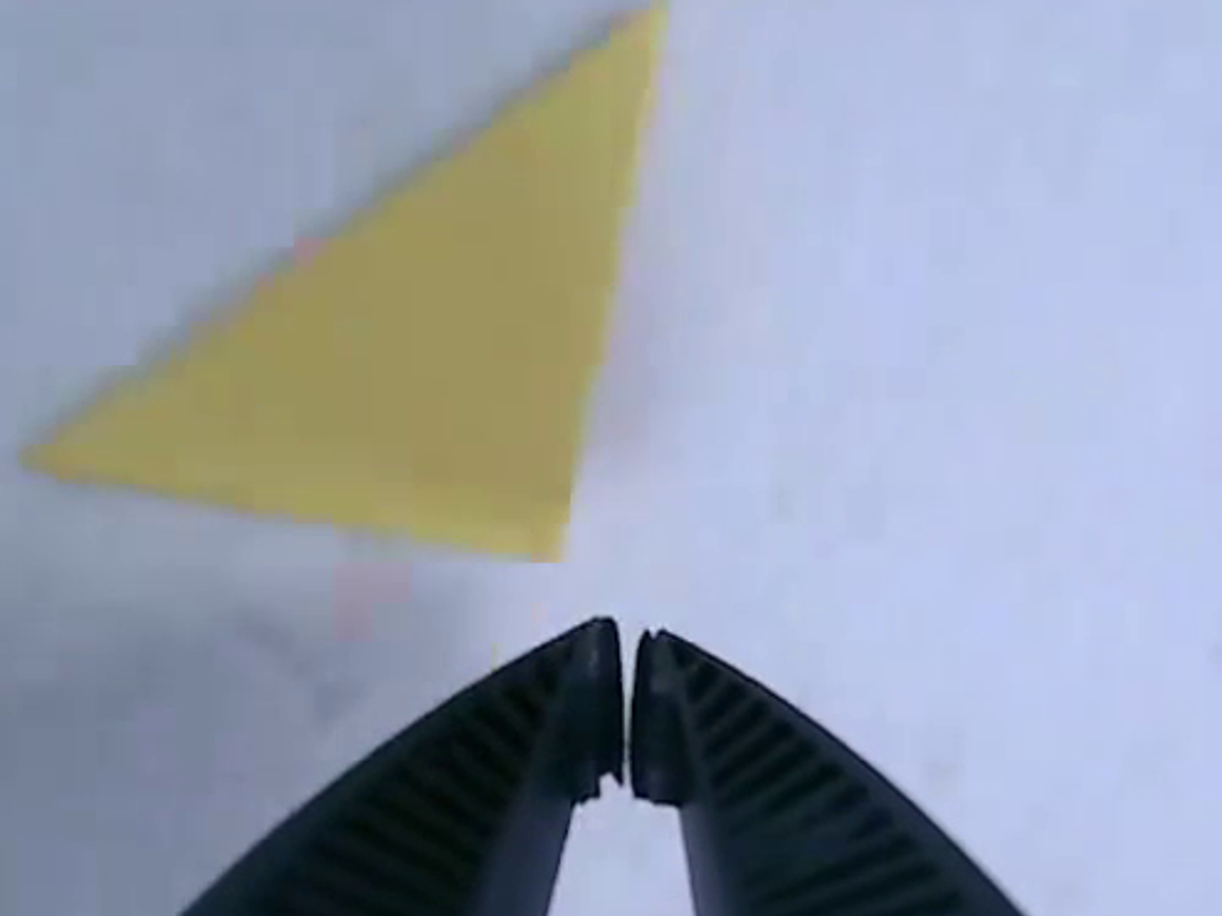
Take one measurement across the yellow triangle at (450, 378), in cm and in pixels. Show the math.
Physical size ≈ 5.3 cm
Endpoints: (341, 227), (564, 535)
Apparent size = √((564 - 341)² + (535 - 227)²) = 380 px
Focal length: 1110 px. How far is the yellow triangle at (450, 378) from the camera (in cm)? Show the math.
Depth = focal length · physical size / apparent size = 1110 · 5.3 / 380 = 15.5 cm
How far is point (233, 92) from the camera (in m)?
0.145
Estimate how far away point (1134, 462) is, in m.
0.171
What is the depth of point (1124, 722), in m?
0.177
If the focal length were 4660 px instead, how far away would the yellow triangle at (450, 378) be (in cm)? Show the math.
Depth = focal length · physical size / apparent size = 4660 · 5.3 / 380 = 65.0 cm
